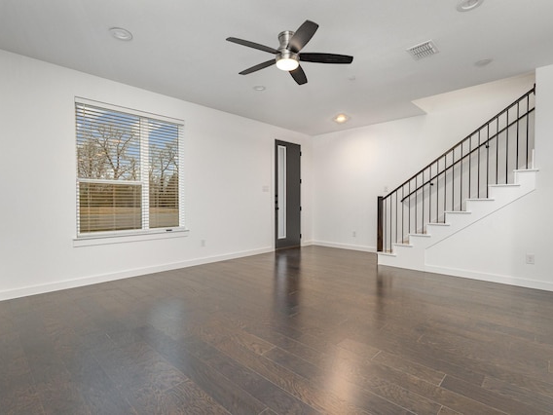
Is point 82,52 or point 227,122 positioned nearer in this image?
point 82,52

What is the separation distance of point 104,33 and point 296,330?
11.9 feet

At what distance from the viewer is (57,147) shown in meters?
3.80

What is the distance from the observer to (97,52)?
344cm

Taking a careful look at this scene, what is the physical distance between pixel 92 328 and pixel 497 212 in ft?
17.1

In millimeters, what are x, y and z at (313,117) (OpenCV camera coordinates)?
(776, -1903, 6060)

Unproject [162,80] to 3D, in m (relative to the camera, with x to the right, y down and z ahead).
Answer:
(-1.69, -1.88, 4.24)

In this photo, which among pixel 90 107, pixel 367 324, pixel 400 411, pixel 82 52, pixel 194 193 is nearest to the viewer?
pixel 400 411

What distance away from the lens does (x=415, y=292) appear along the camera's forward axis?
366 centimetres

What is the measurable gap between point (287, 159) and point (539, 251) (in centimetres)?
500

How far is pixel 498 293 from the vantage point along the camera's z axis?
3615 millimetres

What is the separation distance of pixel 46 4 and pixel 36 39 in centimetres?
80

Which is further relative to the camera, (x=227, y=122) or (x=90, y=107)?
(x=227, y=122)

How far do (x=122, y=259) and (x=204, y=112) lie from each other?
117 inches

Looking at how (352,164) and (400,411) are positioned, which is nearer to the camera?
(400,411)

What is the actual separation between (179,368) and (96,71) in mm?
4004

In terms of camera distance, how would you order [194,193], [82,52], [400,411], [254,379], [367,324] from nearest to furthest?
[400,411] → [254,379] → [367,324] → [82,52] → [194,193]

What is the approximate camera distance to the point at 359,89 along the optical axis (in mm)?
4526

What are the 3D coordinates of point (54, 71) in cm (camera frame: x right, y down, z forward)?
(-291, -178, 376)

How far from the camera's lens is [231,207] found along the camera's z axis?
19.3 feet

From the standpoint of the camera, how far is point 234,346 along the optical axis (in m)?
2.33

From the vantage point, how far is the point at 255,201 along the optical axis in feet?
21.0

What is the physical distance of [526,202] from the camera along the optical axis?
3.92 m
